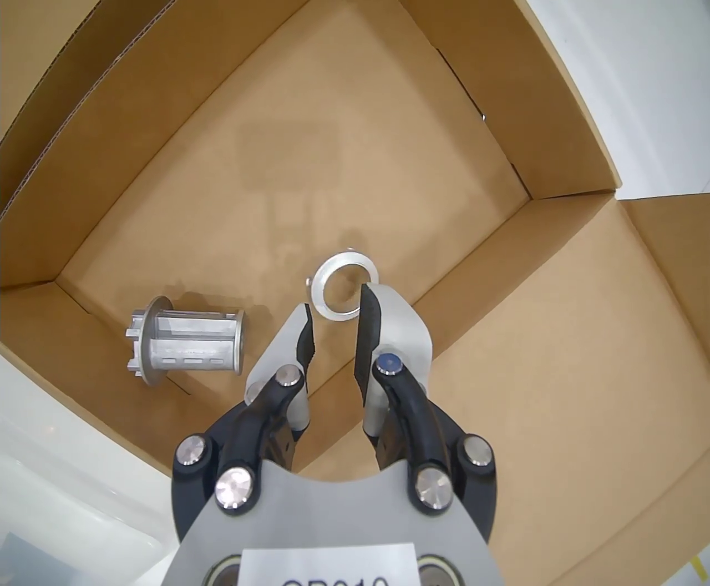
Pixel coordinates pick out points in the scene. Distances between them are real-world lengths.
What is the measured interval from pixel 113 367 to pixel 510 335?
0.26 m

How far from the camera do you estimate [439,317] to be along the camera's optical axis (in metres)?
0.18

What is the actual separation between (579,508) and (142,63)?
37.0 cm

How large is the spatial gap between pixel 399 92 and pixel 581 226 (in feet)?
0.48

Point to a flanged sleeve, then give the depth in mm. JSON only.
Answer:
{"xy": [187, 345], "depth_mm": 168}

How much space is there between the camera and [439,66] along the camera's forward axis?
17.6cm

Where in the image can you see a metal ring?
(345, 287)

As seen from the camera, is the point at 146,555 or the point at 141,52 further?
the point at 146,555

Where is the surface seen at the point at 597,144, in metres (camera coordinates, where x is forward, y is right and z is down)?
(0.132, 0.138, -0.080)

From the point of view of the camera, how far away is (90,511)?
0.24 m

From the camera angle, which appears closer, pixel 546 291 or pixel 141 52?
pixel 141 52

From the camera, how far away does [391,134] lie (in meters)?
0.19

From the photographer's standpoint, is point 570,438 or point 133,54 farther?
point 570,438

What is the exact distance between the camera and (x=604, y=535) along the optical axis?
0.572 feet

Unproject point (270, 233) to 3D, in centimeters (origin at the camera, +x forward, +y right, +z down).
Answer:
(19.9, -5.5, -4.2)

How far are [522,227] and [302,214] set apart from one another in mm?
162

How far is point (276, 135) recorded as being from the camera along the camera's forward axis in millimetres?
183

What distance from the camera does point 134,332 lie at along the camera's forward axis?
0.16 m

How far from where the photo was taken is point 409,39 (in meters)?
0.17
